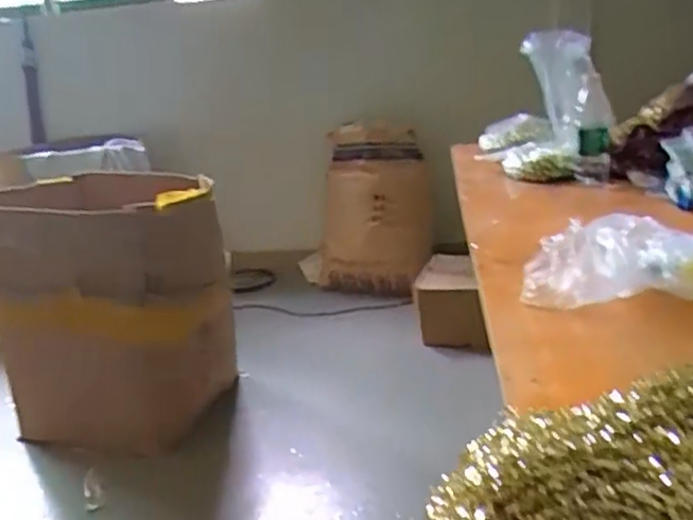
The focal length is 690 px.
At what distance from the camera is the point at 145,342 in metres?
1.694

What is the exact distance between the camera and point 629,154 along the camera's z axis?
1451 millimetres

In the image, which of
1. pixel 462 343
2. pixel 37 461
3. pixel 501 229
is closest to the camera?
pixel 501 229

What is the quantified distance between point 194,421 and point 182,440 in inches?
2.41

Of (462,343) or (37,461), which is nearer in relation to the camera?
(37,461)

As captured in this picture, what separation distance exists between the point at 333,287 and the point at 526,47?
1.255 metres

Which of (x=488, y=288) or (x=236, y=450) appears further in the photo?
(x=236, y=450)

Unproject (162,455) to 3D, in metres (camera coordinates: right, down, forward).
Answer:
(-0.439, 0.468, 1.656)

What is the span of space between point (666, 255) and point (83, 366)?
1397 mm

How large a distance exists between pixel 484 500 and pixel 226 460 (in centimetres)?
125.7

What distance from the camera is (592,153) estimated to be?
1429mm

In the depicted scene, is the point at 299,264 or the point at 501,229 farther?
the point at 299,264

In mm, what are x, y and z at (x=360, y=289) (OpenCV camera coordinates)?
(51, 108, 2553)

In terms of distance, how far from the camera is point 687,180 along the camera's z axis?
1.210 m

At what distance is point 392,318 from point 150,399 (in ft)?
3.082

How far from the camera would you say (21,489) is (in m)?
1.615

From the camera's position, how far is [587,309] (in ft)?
2.720

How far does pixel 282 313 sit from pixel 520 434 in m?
2.032

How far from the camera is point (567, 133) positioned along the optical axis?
4.978 ft

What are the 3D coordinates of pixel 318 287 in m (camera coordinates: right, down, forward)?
(-0.105, 0.103, 2.644)

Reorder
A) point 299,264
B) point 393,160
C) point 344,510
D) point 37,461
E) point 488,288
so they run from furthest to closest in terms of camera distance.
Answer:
point 299,264 > point 393,160 > point 37,461 > point 344,510 > point 488,288

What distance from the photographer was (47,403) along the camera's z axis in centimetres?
179.4

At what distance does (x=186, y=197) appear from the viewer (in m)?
1.545
